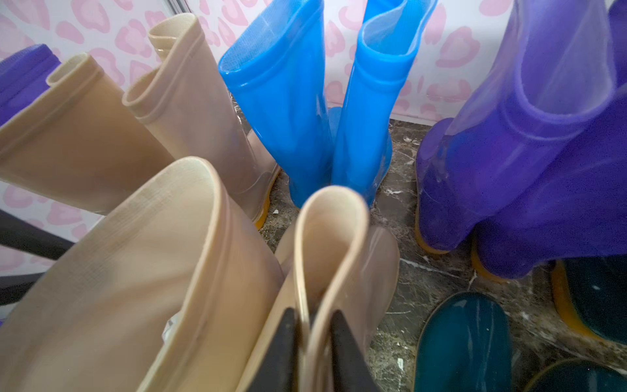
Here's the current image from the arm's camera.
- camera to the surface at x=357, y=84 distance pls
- Approximately 0.159 m.
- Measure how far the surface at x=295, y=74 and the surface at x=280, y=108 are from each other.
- Approximately 0.032 m.
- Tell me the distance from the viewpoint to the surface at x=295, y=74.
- Approximately 0.207 m.
